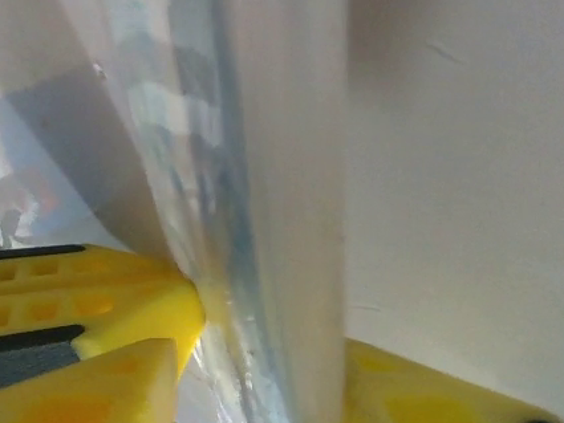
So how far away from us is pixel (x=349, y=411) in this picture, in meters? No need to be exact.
0.07
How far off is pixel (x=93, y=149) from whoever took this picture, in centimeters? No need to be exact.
15
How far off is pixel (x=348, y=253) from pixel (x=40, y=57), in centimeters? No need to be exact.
11
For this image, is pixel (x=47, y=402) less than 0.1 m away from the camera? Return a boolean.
True
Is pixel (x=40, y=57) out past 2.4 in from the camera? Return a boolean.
True
